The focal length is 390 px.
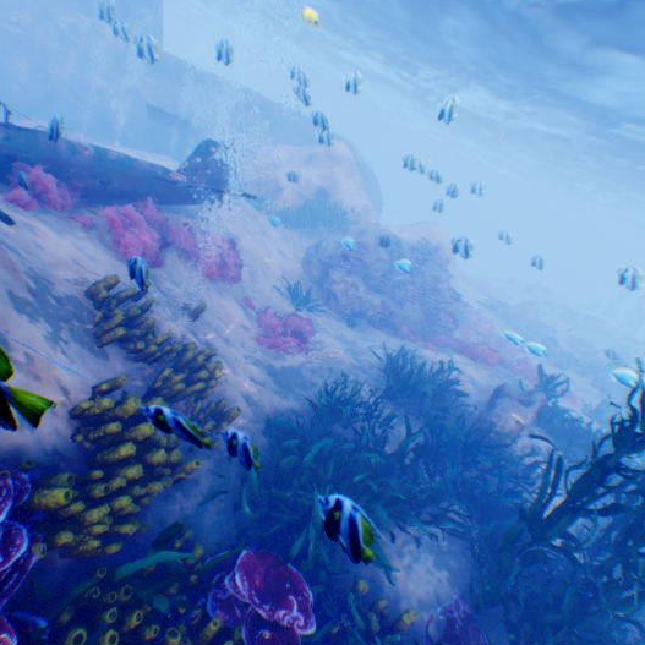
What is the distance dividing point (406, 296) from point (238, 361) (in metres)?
9.99

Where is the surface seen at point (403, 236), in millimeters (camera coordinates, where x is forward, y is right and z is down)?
(21795, 4385, -4733)

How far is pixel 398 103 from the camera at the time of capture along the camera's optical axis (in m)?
44.3

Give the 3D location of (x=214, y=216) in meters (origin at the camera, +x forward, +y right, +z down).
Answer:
(13.69, -3.86, -3.79)

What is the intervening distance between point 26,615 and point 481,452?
9090mm

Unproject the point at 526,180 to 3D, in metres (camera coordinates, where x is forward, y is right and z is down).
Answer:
(57.14, 28.89, -20.24)

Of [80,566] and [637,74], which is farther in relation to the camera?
[637,74]

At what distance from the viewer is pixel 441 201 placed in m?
14.7

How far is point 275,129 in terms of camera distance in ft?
87.5

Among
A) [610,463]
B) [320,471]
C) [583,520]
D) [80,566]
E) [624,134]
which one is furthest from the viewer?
[624,134]

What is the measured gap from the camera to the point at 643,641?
6.57 meters

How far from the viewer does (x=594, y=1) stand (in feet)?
42.2

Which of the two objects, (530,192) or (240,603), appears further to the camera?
(530,192)

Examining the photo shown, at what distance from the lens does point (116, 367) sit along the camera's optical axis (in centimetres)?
587

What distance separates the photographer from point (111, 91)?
70.7 ft

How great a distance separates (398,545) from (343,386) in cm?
368

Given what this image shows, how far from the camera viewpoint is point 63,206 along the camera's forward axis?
7632mm

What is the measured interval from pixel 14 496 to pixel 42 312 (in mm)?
2634

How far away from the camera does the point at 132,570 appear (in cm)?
365

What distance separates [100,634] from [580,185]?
52.2 metres

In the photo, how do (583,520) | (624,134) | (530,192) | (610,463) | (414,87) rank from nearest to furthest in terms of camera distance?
(610,463) → (583,520) → (624,134) → (414,87) → (530,192)

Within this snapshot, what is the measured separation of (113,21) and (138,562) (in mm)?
13664

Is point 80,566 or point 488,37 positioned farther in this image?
point 488,37
